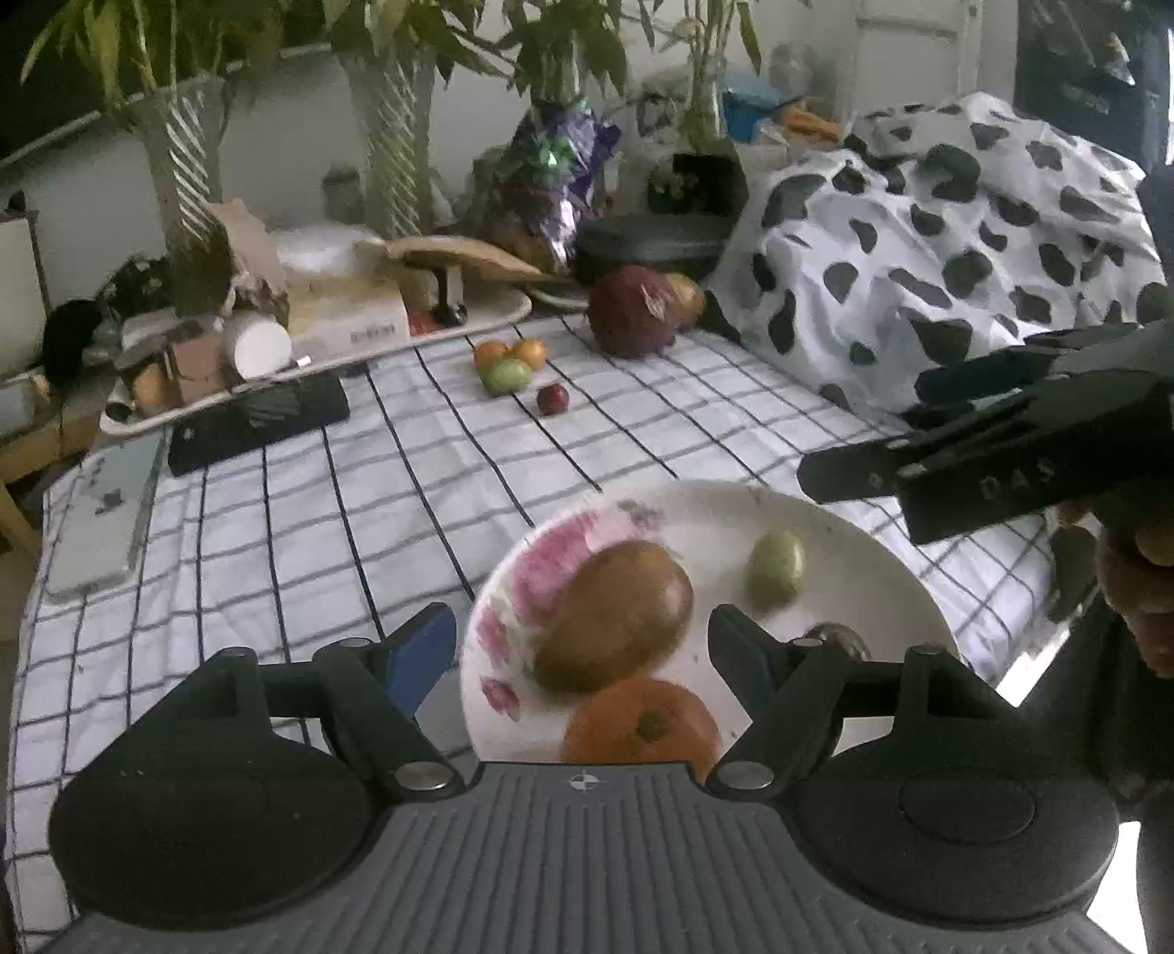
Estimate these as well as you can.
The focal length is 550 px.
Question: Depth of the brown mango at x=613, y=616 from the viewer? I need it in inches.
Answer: 8

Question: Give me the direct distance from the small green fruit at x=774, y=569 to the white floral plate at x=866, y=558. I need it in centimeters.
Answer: 5

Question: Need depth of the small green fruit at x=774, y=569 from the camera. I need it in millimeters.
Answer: 226

